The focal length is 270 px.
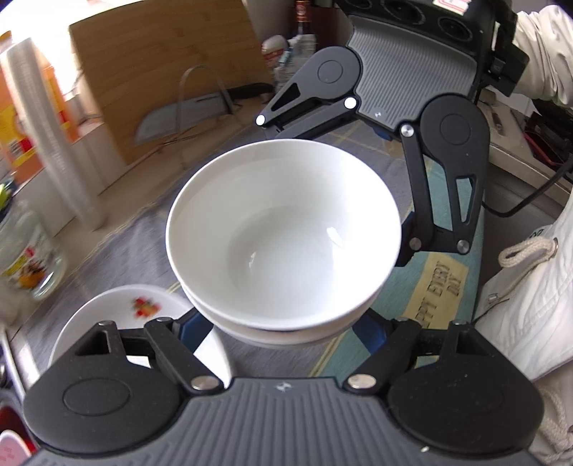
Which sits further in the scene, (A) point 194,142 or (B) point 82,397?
(A) point 194,142

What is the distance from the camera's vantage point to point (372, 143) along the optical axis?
1.380ft

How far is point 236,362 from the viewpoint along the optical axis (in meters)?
0.206

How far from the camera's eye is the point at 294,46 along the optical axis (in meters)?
0.491

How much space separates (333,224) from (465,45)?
13.2 cm

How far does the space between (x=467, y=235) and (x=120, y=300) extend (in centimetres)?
26.7

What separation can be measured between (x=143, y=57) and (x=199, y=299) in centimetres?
40.4

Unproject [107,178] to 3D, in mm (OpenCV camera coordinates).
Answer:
(-310, -109, 390)

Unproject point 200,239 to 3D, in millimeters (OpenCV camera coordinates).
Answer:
(-42, 0, 131)

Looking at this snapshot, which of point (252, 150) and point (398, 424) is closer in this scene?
point (398, 424)

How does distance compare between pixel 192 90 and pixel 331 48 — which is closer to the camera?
pixel 331 48

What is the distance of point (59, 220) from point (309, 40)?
638mm

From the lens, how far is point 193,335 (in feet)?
0.366

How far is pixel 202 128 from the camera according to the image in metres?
0.485

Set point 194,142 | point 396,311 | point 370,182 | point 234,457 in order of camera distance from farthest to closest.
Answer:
point 194,142
point 396,311
point 370,182
point 234,457

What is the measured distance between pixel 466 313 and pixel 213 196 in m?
0.256

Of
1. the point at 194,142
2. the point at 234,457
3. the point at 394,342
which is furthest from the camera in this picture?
the point at 194,142

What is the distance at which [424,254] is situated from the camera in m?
0.269

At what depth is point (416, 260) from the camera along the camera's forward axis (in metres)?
0.265

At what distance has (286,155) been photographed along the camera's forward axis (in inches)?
5.81

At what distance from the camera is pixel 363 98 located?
0.448 ft

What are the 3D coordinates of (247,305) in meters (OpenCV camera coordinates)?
(-0.018, 0.034, 0.134)

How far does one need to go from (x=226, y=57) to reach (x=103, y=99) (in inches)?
9.65
